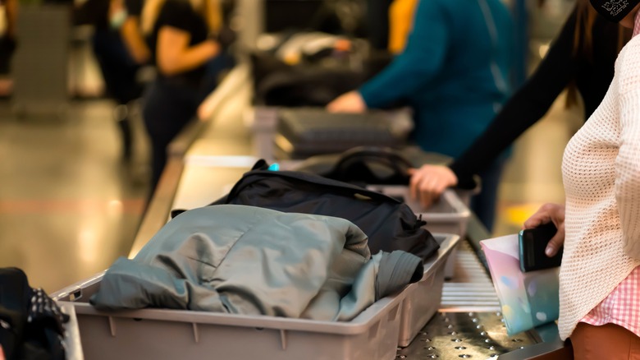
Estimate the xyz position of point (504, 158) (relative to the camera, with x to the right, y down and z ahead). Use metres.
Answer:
(0.70, -0.08, 3.42)

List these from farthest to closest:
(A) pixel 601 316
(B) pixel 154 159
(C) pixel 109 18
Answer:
(C) pixel 109 18 → (B) pixel 154 159 → (A) pixel 601 316

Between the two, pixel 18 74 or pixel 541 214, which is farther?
pixel 18 74

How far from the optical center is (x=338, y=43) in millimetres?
6113

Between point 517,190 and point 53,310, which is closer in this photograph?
point 53,310

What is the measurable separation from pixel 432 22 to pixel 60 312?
2.30 m

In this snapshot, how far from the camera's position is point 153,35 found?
495 cm

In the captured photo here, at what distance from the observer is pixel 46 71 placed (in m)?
10.6

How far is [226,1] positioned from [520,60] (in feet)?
19.2

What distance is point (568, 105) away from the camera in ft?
6.82

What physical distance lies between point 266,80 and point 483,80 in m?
1.40

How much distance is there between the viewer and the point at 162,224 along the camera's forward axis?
2250 mm

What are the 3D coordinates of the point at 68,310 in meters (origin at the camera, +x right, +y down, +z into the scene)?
(-0.33, 0.17, 1.20)

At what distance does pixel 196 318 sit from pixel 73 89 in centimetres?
1049

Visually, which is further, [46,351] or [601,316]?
[601,316]

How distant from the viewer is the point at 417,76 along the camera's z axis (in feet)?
10.7

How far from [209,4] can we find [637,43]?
4.06 m

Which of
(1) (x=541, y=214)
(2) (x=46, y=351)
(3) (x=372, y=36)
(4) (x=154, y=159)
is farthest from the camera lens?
(3) (x=372, y=36)

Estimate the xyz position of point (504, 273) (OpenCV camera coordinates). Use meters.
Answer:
(0.32, 0.16, 1.57)

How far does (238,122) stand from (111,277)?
10.8 feet

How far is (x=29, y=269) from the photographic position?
4934 mm

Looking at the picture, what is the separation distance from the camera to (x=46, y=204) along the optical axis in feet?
21.1

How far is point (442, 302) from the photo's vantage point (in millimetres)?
1818
